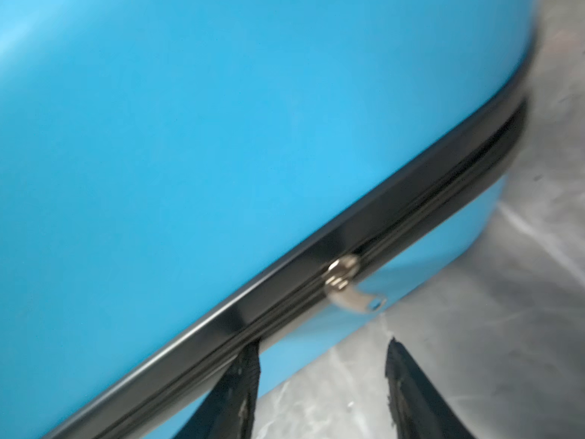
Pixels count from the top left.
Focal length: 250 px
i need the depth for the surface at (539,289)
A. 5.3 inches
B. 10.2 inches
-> A
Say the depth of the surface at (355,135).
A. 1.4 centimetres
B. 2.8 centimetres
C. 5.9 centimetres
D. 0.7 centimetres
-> C
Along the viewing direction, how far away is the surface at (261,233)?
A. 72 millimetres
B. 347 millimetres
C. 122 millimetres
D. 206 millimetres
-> A
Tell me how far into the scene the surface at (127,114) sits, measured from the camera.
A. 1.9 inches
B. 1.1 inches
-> A
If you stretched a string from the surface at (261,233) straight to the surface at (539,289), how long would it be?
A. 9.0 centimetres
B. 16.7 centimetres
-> B
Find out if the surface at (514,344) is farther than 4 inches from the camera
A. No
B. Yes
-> B
